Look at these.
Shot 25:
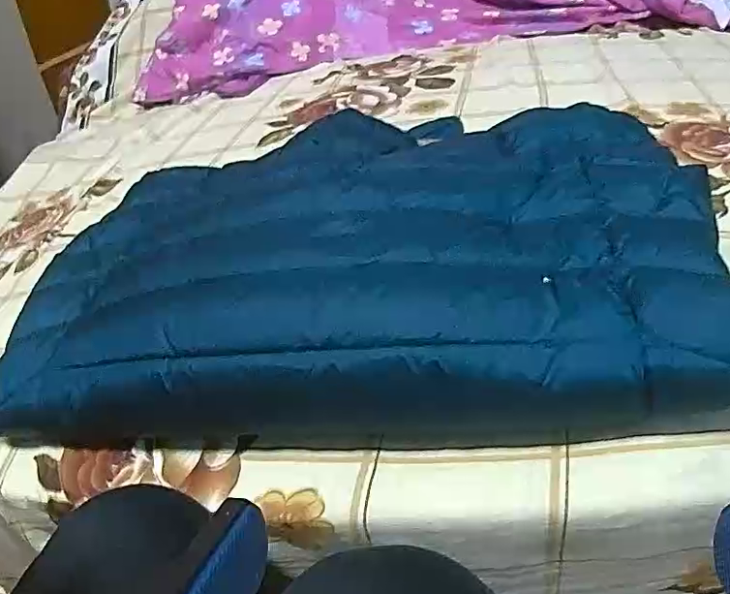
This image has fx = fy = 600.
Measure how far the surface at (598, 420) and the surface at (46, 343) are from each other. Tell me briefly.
Close to 39.9 centimeters.
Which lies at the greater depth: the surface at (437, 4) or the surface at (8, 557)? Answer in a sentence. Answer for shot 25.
The surface at (437, 4) is the more distant one.
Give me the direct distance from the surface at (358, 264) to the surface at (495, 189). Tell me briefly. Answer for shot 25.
Somewhere around 12.5 centimeters.
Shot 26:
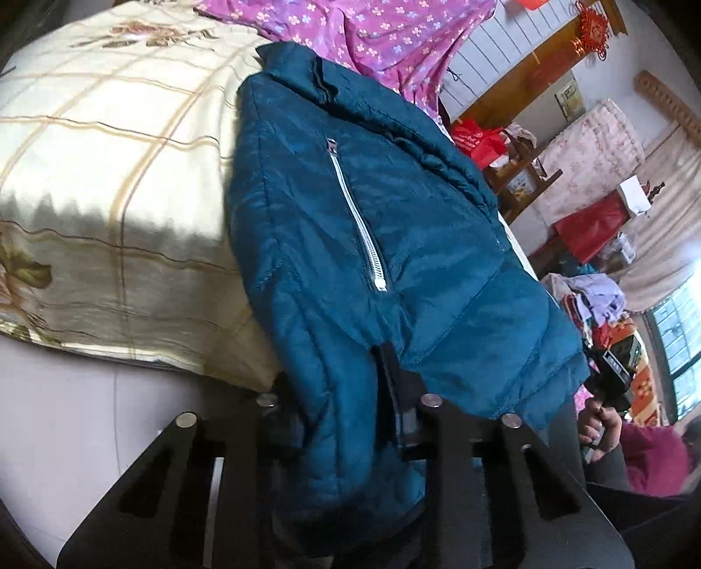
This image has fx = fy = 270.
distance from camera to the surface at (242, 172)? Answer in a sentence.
It's roughly 14.2 centimeters from the lens.
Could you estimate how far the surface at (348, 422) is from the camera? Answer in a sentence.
I'd say 8.2 centimeters.
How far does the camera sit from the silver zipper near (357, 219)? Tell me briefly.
Looks like 16.9 centimeters.
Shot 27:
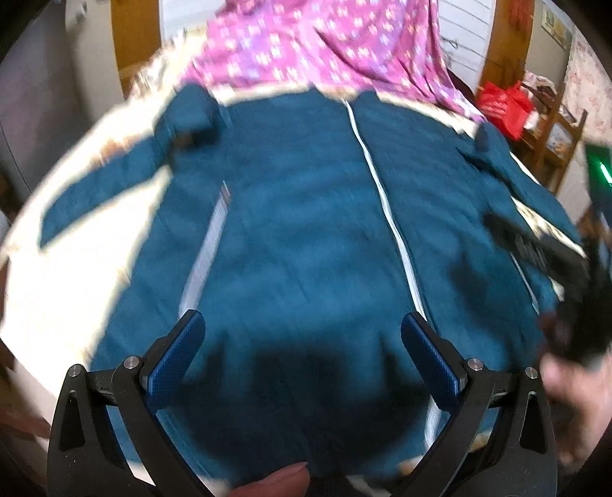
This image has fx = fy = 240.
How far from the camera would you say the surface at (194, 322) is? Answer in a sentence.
I'd say 9.6 centimeters.
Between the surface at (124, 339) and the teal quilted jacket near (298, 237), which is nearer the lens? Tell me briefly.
The surface at (124, 339), by the look of it.
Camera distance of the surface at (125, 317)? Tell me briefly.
Looks like 15.0 centimeters.
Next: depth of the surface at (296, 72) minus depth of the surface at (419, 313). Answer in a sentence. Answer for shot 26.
It's 9.2 centimeters deeper.
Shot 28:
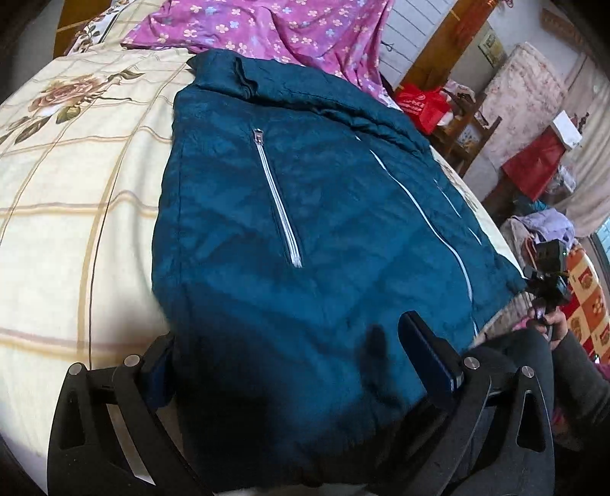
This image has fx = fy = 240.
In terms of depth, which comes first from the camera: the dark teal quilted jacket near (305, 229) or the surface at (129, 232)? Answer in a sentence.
The surface at (129, 232) is closer.
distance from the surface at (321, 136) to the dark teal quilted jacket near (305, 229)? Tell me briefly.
Roughly 15.2 centimeters in a straight line.
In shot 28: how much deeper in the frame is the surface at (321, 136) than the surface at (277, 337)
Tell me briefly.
Estimated 14.5 centimeters.
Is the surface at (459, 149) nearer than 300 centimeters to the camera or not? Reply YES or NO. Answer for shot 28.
YES
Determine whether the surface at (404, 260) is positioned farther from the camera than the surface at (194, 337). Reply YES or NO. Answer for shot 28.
YES
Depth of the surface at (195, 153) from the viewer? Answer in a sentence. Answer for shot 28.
It's roughly 15.0 centimeters from the lens.
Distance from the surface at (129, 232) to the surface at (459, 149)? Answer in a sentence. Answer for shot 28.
I'd say 169.0 centimeters.
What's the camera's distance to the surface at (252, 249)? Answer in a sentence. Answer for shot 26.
It's 11.3 centimeters away.
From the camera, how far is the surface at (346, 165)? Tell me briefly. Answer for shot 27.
Depth: 28.9 centimeters.
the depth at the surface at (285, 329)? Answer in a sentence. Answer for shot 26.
The surface at (285, 329) sits about 9.4 centimeters away.
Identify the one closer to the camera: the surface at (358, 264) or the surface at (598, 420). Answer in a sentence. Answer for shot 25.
The surface at (598, 420) is closer to the camera.
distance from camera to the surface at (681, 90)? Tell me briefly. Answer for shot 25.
65.4 centimeters, roughly.
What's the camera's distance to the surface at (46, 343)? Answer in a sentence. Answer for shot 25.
The camera is 42.4 centimeters from the surface at (46, 343).
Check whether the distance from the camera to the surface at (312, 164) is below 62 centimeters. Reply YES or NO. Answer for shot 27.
YES
